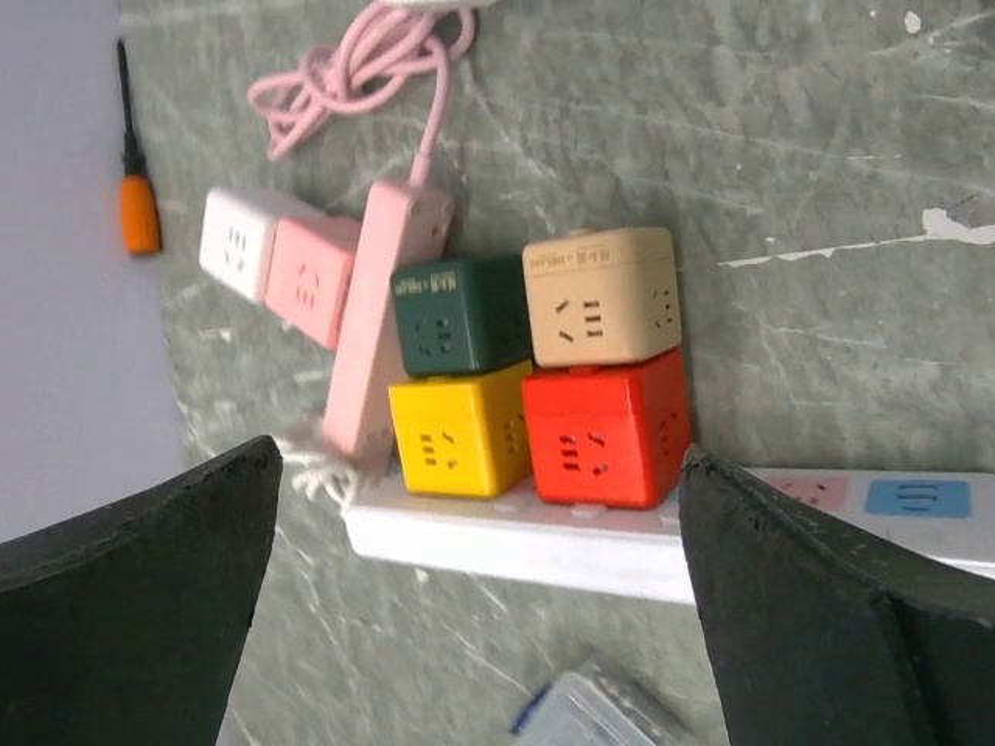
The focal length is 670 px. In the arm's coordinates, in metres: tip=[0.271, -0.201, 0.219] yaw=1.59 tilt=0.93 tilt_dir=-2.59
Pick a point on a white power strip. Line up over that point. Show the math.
White power strip: pixel (658, 535)
Going straight down, the gripper lands at: (743, 371)
Offset right in the image ≈ -0.008 m
Offset up in the image ≈ -0.060 m
Image right, in the arm's axes = (cos(yaw), sin(yaw)) = (cos(1.59), sin(1.59)) = (-0.019, 1.000)
Image up, in the arm's axes = (-sin(yaw), cos(yaw)) = (-1.000, -0.019)
Move = offset right × image right + offset up × image up = -0.008 × (-0.019, 1.000) + (-0.060) × (-1.000, -0.019) = (0.060, -0.007) m
Target = tip + move = (0.271, -0.201) + (0.060, -0.007) = (0.331, -0.208) m
Length of the move = √(0.060² + (-0.007)²) = 0.060 m
Lined up to begin with (within 0.02 m)? 0.060 ≥ 0.02, so no
